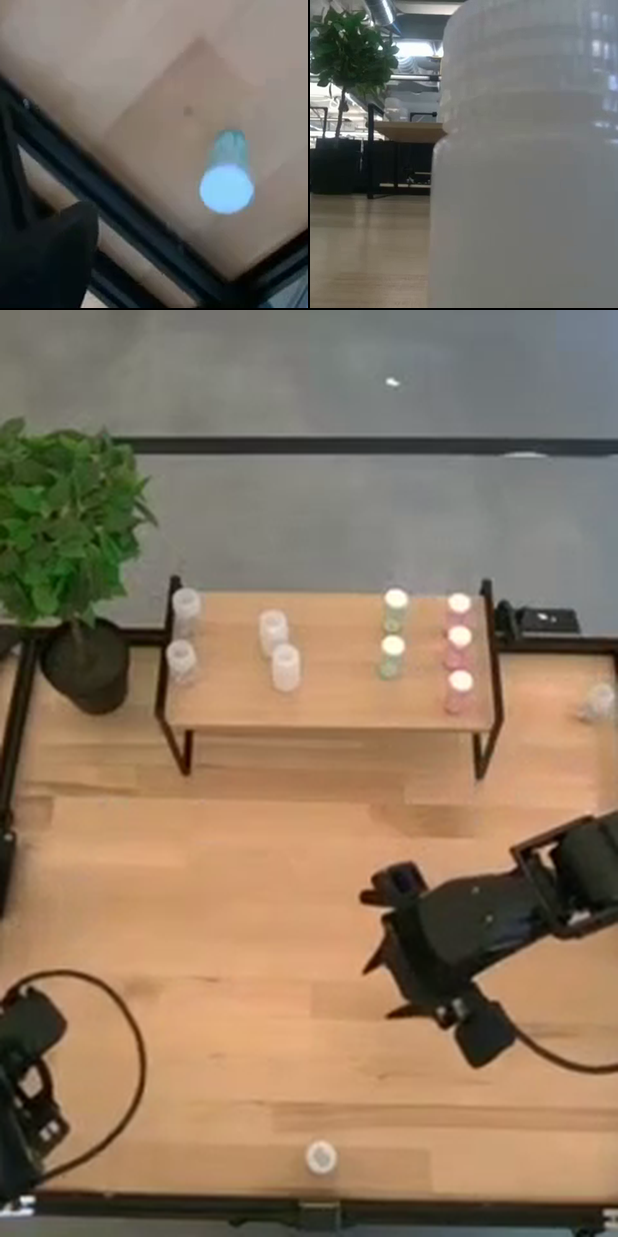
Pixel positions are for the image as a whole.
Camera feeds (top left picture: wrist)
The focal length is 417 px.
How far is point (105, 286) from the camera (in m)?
0.294
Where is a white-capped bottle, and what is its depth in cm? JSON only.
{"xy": [225, 176], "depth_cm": 20.7}
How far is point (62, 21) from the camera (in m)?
0.252
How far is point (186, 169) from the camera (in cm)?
27.9
